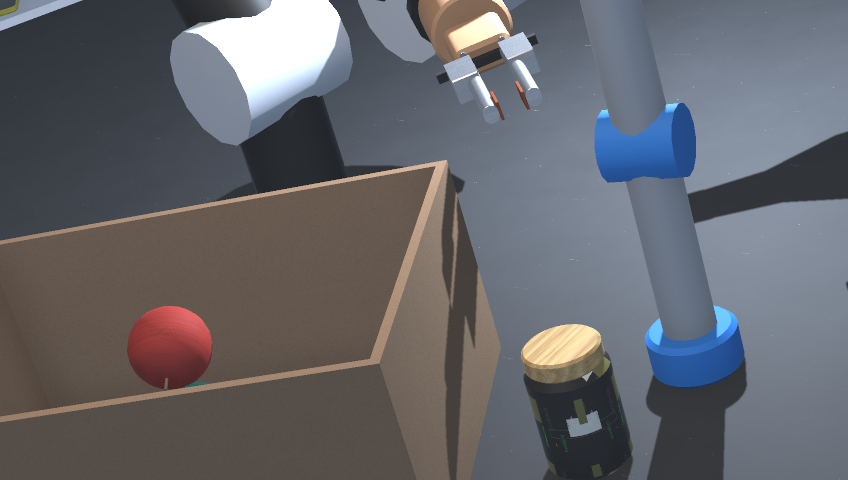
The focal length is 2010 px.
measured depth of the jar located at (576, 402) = 1.37 m
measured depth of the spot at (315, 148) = 1.78 m
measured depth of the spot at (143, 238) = 1.61 m
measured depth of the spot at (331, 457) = 1.32 m
